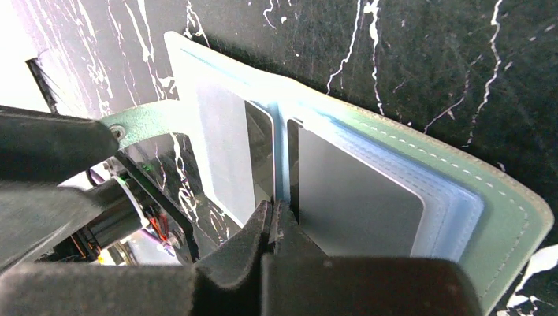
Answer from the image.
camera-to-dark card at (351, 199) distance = 0.113 m
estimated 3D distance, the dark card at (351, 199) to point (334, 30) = 0.053 m
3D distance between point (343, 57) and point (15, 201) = 0.109 m
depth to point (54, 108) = 0.578 m
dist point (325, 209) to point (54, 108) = 0.606 m
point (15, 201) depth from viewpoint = 0.107 m
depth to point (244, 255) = 0.083 m
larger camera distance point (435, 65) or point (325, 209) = point (325, 209)
